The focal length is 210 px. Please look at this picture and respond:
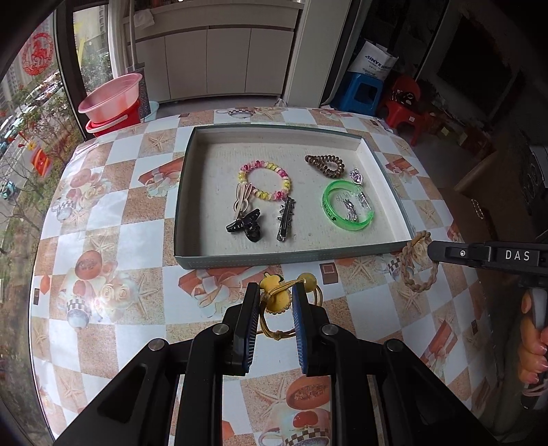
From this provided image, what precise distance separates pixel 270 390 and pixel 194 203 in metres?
0.229

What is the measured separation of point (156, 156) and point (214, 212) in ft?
0.510

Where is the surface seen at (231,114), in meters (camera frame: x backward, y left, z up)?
(-0.347, 0.086, 0.227)

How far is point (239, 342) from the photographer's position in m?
0.068

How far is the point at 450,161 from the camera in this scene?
1.680 meters

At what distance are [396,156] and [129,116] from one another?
117.8cm

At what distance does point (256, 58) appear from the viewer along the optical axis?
108.7 centimetres

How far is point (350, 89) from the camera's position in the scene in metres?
1.292

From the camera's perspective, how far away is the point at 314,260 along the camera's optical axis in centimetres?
23.3

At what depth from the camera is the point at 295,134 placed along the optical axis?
317 millimetres

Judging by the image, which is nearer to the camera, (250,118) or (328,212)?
(328,212)

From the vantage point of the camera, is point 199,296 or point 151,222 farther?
point 151,222

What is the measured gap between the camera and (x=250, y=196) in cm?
26.4

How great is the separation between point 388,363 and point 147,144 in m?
0.398

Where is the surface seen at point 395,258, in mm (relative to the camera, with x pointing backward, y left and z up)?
(-261, -166, -33)

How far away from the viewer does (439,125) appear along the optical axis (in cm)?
174.3

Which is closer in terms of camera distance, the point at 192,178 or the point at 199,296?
the point at 199,296
